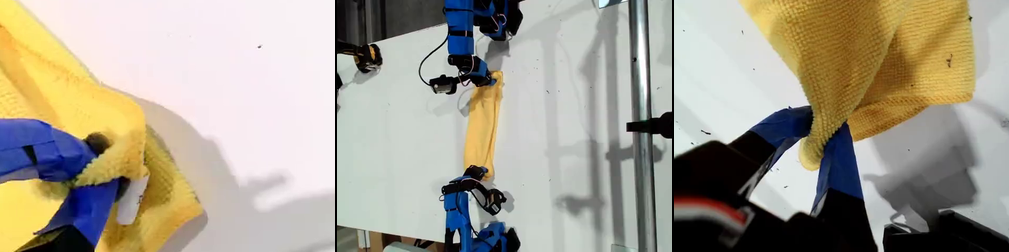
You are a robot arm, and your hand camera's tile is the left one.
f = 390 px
Q: Which is further into the scene, the spot at pixel (321, 19) or the spot at pixel (212, 194)?
(A) the spot at pixel (212, 194) (B) the spot at pixel (321, 19)
A: A
Q: I'd like to know which is nearer the camera: the spot at pixel (310, 6) or the spot at pixel (164, 12).
(A) the spot at pixel (164, 12) (B) the spot at pixel (310, 6)
A: B
Q: Estimate the real-world distance between the small white tag at (132, 199) and the spot at pixel (243, 4).
(A) 4 centimetres (B) 8 centimetres
A: B
Q: What distance is the small white tag at (132, 199) from the camera at?
(A) 14 centimetres (B) 7 centimetres
A: A
